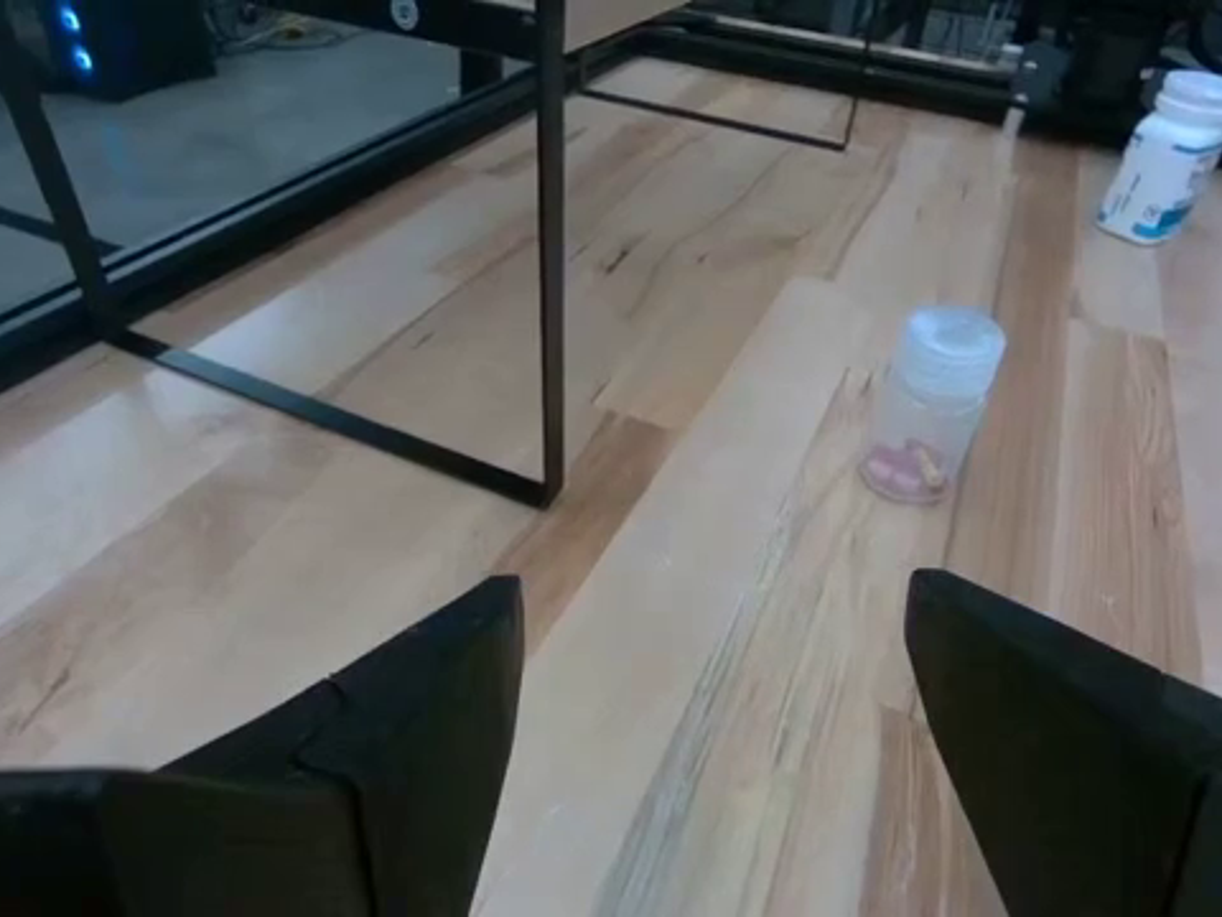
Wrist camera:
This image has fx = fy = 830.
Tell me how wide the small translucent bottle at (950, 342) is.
about 3.4 centimetres

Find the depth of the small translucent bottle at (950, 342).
about 25.7 centimetres

